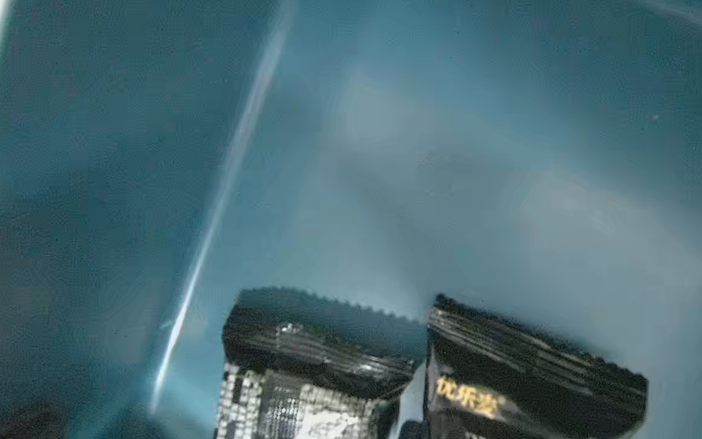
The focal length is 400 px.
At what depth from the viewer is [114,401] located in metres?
0.136

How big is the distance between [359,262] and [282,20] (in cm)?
7.0

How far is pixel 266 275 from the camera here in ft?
0.420

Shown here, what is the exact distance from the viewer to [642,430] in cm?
10.9

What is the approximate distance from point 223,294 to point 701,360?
13.8 centimetres

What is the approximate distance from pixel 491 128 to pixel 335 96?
45 mm

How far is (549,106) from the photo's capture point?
0.105 m

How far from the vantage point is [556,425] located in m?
0.104

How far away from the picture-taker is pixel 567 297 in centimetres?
11.0

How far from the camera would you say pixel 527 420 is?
4.15 inches

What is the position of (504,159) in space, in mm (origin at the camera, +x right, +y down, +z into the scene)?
(43, -16, 109)

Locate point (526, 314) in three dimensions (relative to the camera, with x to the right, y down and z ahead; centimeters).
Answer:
(5.0, 2.5, 11.2)

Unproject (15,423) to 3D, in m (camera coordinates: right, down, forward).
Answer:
(-0.079, 0.045, 0.107)

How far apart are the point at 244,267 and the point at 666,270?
0.395 feet

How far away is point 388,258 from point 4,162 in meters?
0.088

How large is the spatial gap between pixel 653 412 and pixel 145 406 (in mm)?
153

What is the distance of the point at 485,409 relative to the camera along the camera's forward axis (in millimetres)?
107

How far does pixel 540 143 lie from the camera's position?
0.350 feet
